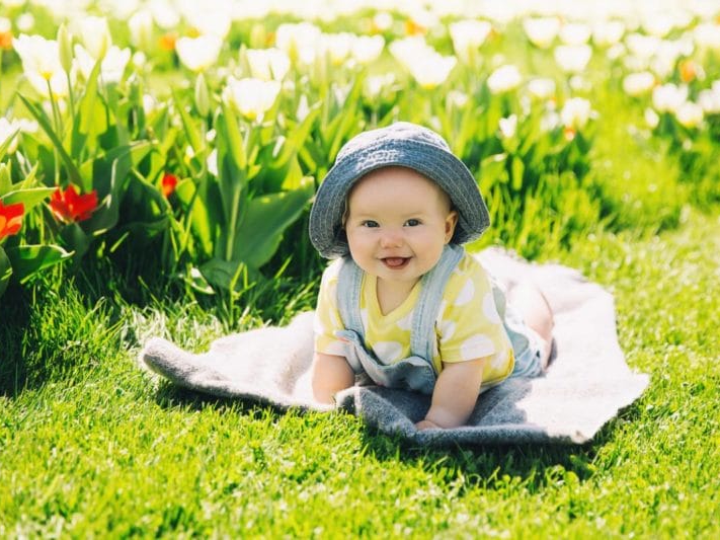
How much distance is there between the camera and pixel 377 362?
2.64m

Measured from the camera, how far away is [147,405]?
258 centimetres

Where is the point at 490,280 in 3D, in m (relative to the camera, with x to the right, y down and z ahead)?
(0.37, 0.03, 2.70)

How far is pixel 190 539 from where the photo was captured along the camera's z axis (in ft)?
6.72

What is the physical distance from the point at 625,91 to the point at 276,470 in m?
3.93

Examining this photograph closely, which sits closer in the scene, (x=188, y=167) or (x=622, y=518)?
(x=622, y=518)

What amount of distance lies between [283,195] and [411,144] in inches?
40.9

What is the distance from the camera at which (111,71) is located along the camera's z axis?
3.47 m

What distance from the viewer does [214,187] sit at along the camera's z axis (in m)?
3.23

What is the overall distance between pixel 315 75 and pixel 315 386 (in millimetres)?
1562

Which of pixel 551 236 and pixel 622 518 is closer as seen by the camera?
pixel 622 518

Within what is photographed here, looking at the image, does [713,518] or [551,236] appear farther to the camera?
[551,236]

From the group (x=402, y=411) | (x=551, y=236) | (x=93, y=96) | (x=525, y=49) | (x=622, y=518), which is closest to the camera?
(x=622, y=518)

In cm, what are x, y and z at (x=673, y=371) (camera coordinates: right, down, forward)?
(94, 30, 288)

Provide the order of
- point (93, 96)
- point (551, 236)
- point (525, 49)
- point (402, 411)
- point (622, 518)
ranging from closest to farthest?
point (622, 518)
point (402, 411)
point (93, 96)
point (551, 236)
point (525, 49)

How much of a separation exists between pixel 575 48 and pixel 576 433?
8.38ft

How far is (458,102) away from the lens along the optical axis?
4.22 metres

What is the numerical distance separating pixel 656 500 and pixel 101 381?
4.86 ft

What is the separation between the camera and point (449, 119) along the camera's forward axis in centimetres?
397

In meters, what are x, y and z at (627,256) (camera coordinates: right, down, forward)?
(1.06, -0.05, 3.81)

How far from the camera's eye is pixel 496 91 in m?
4.38

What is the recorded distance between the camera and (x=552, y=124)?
4.21 m

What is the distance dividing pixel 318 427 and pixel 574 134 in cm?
224
